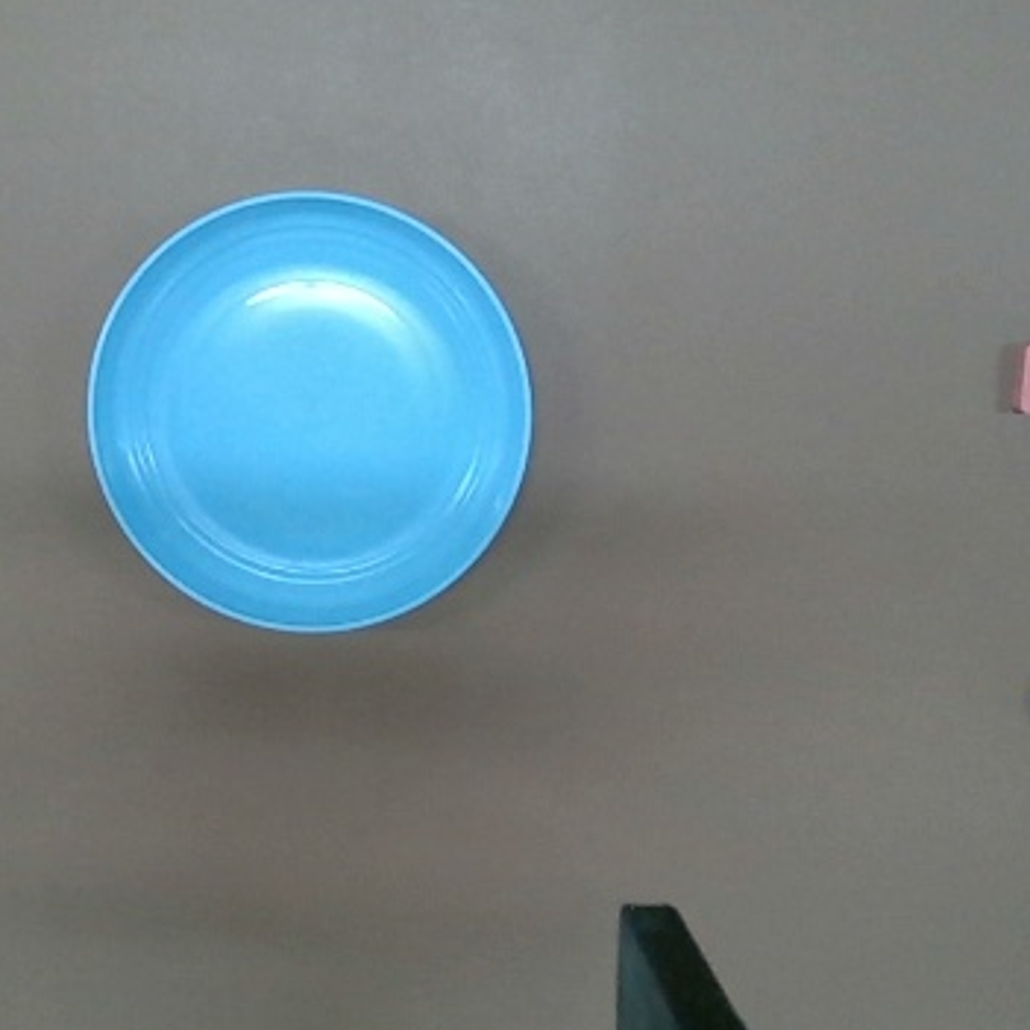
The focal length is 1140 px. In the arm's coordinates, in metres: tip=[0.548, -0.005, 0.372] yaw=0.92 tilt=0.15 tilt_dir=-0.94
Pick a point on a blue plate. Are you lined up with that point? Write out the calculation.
Blue plate: pixel (306, 412)
Spot straight below the gripper: (370, 450)
Gap right in the picture ≈ -0.029 m
Gap up in the picture ≈ 0.018 m
Picture right, in the arm's axes = (cos(yaw), sin(yaw)) = (cos(0.92), sin(0.92)) = (0.606, 0.796)
Picture up, in the arm's axes = (-sin(yaw), cos(yaw)) = (-0.796, 0.606)
Move = gap right × picture right + gap up × picture up = -0.029 × (0.606, 0.796) + 0.018 × (-0.796, 0.606) = (-0.032, -0.012) m
Goal = tip + move = (0.548, -0.005) + (-0.032, -0.012) = (0.516, -0.017) m
Length of the move = √((-0.032)² + (-0.012)²) = 0.034 m
Lined up (within 0.02 m)? 0.034 ≥ 0.02, so no
